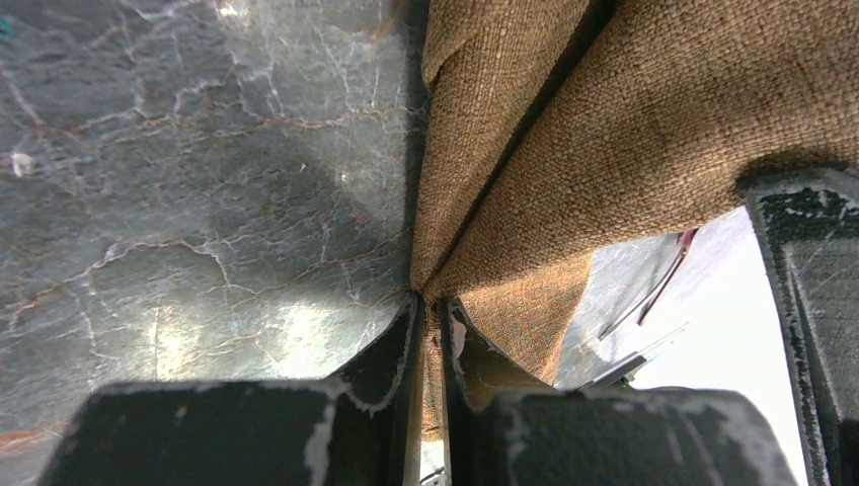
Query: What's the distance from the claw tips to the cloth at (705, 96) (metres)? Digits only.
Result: 0.097
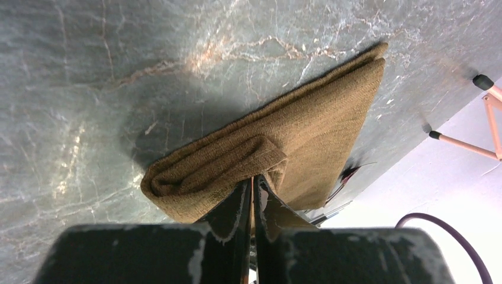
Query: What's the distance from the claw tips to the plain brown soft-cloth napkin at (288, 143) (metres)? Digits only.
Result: 0.031
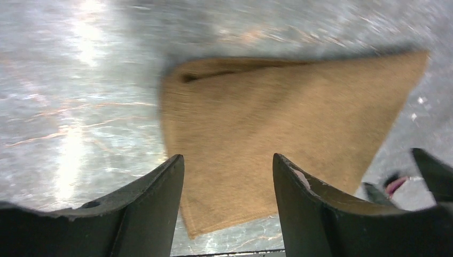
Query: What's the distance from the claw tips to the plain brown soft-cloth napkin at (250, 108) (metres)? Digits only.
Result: 0.065
